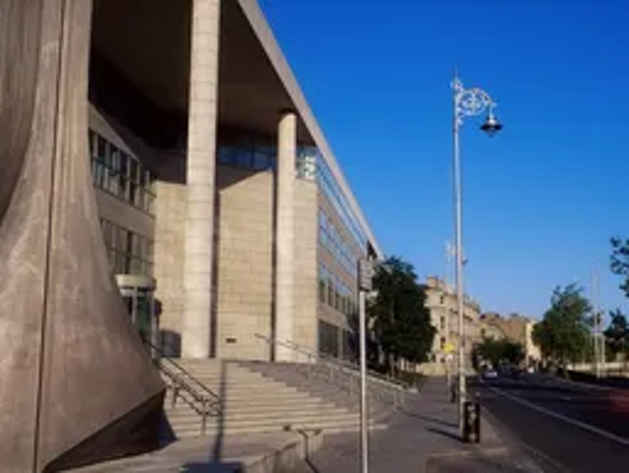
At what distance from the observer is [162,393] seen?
14199 mm

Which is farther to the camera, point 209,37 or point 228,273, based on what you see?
point 228,273

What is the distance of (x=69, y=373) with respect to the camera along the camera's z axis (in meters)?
12.5

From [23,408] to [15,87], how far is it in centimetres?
519

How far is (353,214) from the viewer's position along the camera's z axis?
7416 centimetres

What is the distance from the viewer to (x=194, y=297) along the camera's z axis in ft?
99.1

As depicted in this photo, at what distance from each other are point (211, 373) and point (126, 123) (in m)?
16.2

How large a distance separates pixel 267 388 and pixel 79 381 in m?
14.1

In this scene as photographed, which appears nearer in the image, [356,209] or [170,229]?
[170,229]

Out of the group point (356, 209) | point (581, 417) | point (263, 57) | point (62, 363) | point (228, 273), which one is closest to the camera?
point (62, 363)

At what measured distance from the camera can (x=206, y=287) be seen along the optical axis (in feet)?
99.6

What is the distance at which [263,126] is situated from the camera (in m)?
47.0

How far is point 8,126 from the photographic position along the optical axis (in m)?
14.2

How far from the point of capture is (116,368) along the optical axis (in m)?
13.2

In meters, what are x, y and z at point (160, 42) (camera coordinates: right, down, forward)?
(-5.99, -7.62, 35.61)

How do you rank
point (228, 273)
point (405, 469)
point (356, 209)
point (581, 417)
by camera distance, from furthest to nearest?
point (356, 209)
point (228, 273)
point (581, 417)
point (405, 469)

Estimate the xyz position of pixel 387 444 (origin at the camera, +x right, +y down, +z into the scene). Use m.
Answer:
(1.69, 4.75, 20.01)

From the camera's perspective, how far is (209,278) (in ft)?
100.0

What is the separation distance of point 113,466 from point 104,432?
928mm

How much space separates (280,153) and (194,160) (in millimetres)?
13775

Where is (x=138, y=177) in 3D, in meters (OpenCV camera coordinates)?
(-7.61, -2.57, 39.69)

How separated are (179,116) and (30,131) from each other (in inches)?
1234

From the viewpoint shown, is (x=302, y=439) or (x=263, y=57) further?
(x=263, y=57)
